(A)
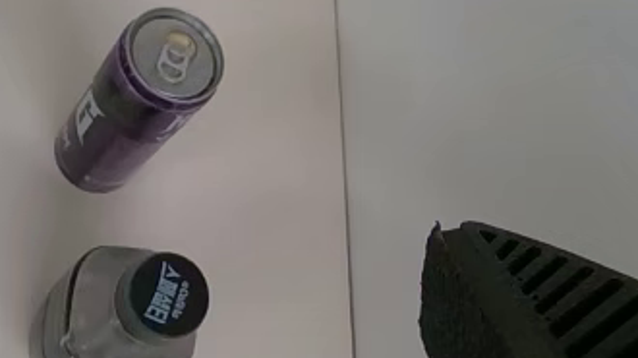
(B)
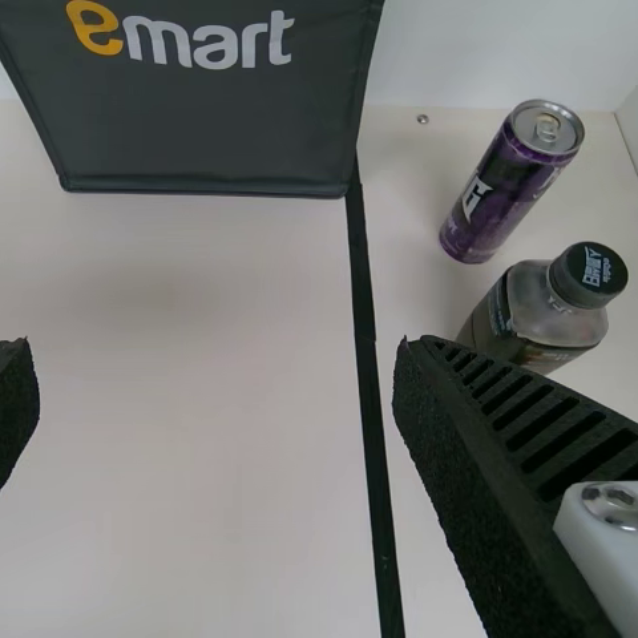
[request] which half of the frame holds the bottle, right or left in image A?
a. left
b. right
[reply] a
